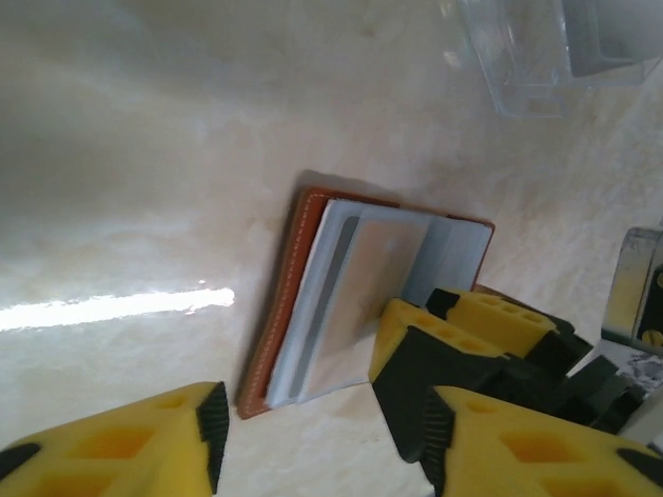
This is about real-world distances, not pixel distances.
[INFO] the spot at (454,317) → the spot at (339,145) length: 11.9 cm.
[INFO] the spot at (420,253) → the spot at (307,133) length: 9.1 cm.
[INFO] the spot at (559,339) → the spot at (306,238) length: 12.7 cm.
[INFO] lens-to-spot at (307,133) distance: 14.7 cm.
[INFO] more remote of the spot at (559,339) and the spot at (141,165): The spot at (559,339).
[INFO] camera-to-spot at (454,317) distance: 22.5 cm.
